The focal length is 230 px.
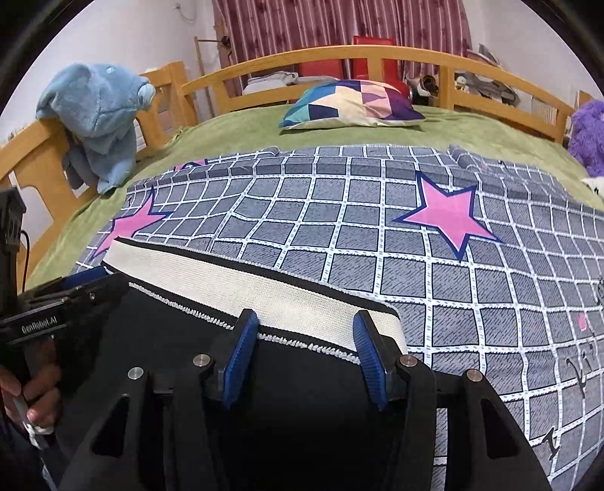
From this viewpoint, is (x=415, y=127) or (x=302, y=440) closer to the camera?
(x=302, y=440)

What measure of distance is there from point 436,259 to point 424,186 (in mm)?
110

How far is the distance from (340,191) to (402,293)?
5.92 inches

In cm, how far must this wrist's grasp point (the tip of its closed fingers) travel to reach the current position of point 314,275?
6.6

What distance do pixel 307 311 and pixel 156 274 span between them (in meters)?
0.11

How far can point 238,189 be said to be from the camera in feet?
1.01

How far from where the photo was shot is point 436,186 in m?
0.24

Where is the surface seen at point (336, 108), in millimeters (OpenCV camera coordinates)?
(74, -364, 483)

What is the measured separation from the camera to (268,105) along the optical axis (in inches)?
31.95

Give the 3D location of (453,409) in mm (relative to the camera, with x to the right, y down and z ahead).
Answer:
(53, 55, 58)

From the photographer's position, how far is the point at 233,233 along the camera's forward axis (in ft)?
0.80

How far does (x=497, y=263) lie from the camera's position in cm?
16.6

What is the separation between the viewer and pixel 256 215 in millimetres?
265

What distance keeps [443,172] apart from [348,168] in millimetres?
121

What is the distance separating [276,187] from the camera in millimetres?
293

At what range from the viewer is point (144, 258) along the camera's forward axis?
15.3cm

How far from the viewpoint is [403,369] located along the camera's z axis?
0.226 feet

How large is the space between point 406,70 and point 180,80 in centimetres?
169.8

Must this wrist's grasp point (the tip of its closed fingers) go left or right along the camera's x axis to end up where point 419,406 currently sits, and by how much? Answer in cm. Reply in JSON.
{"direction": "right", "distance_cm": 3.2}

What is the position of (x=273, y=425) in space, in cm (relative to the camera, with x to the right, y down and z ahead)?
(-1.4, 7.3, 8.1)

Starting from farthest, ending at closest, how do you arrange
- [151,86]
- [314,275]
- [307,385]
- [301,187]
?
[151,86] > [301,187] > [314,275] > [307,385]

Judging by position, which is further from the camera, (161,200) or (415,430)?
(161,200)

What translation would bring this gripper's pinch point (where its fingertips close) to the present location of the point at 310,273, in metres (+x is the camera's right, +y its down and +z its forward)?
(0.002, -0.024, 0.064)

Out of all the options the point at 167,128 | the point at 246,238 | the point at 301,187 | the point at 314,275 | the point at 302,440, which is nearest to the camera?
the point at 302,440

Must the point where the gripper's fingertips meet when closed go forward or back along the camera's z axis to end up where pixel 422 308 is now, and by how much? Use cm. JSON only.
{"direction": "forward", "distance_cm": 2.5}

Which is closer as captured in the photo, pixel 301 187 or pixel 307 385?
pixel 307 385

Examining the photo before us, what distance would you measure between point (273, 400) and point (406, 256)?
0.508 ft
